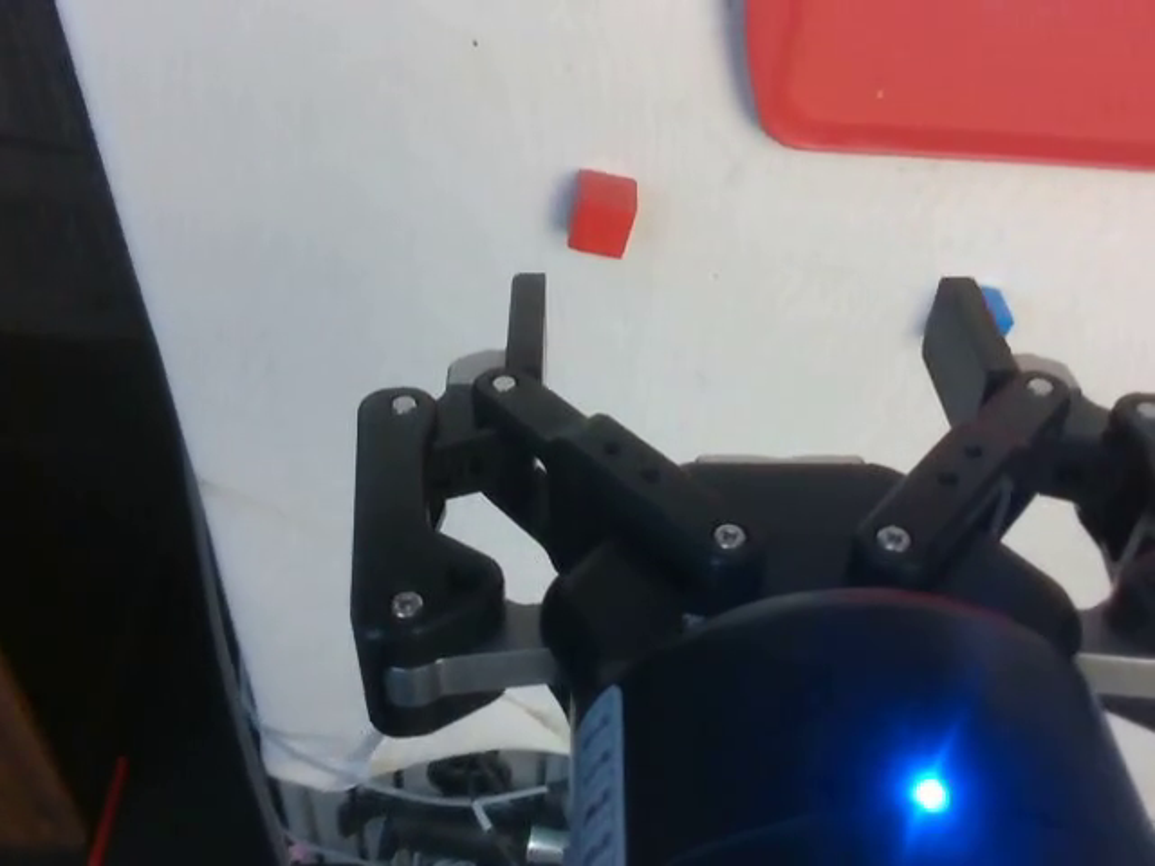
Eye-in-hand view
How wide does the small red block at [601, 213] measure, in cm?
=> 3.0 cm
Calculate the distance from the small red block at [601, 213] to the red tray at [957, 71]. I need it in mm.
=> 173 mm
